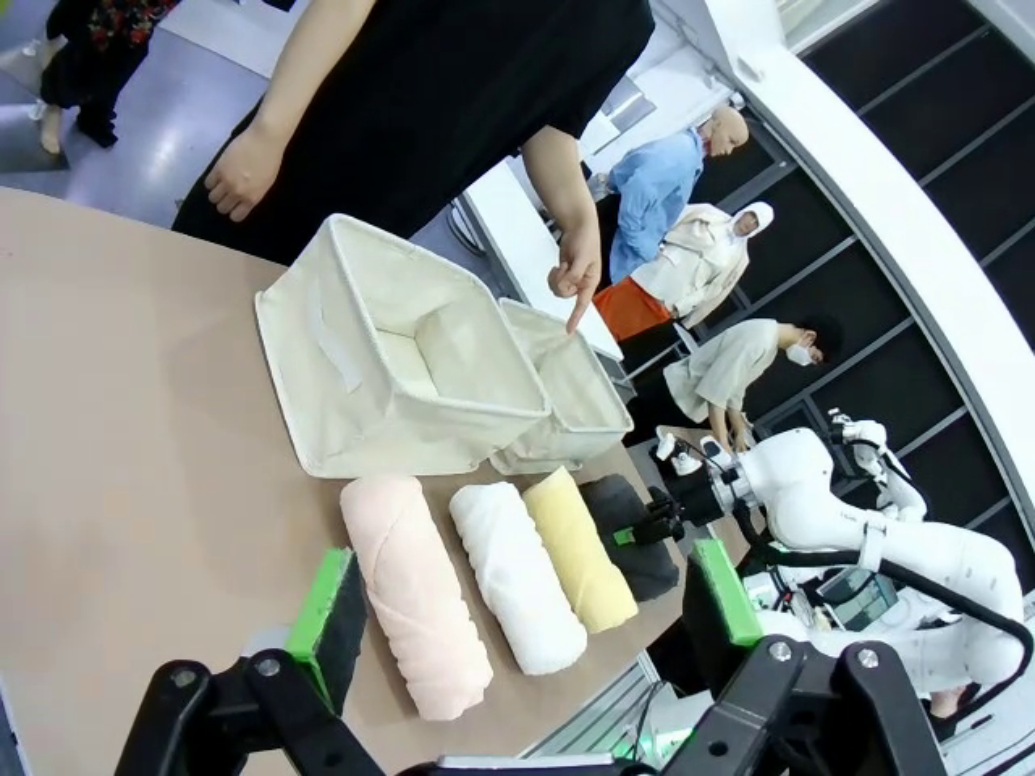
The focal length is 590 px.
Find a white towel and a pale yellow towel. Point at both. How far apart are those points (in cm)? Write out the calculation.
White towel: pixel (519, 582), depth ~ 57.4 cm
Pale yellow towel: pixel (594, 586), depth ~ 69.6 cm
Gap in the image plane ~ 10.3 cm
Depth gap = 69.6 - 57.4 = 12.2 cm
Total distance = sqrt(gap in the image plane**2 + depth gap**2) = sqrt(10.3**2 + 12.2**2) = 16.0 cm
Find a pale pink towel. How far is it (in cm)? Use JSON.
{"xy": [418, 605], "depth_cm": 44.7}
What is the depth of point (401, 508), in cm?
48.2
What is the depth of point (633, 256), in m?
2.066
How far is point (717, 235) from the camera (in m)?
2.689
